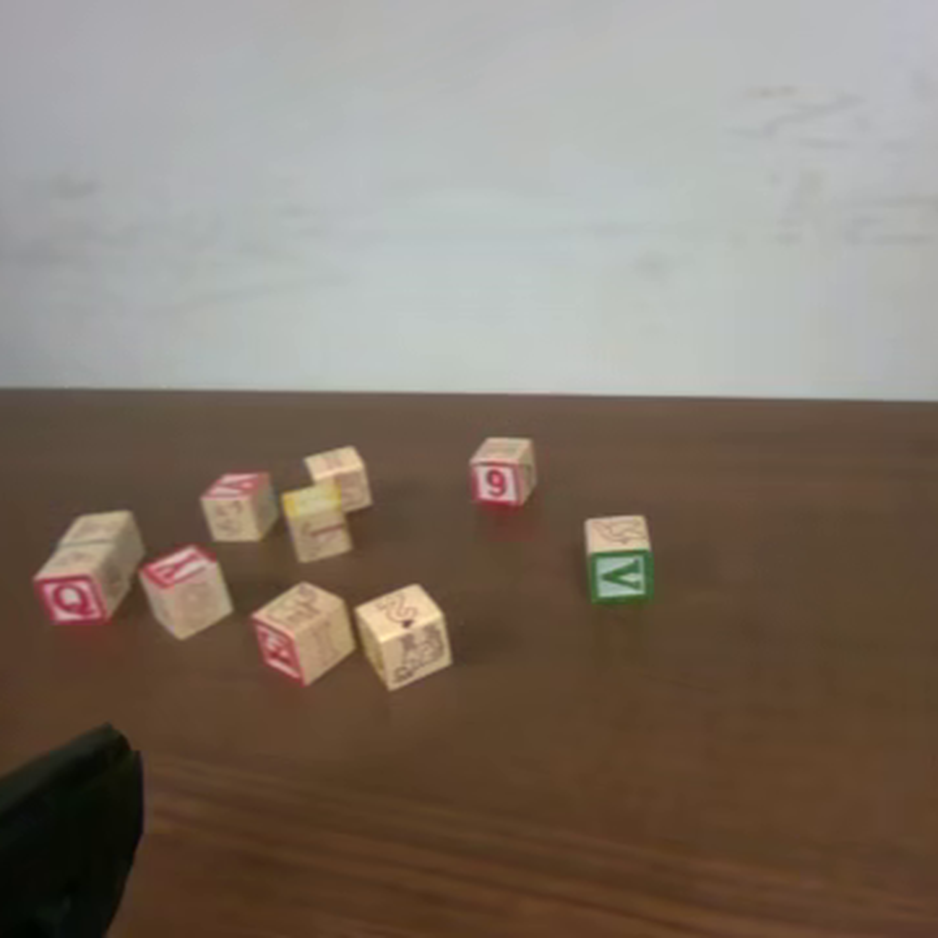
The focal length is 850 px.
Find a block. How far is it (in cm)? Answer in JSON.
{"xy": [402, 621], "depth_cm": 36.5}
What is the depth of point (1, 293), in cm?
72.9
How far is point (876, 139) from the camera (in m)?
0.521
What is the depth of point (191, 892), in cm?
29.1
